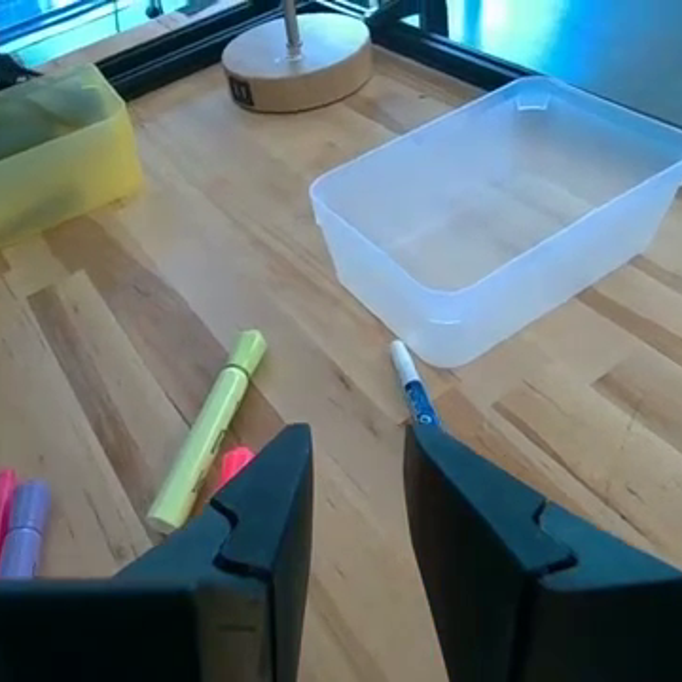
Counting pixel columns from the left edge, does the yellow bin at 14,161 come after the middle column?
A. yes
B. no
B
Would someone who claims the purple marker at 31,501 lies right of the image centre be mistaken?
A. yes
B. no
A
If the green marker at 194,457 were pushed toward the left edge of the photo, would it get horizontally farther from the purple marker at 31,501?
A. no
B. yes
A
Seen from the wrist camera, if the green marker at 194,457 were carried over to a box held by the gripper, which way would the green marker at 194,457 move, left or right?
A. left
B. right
B
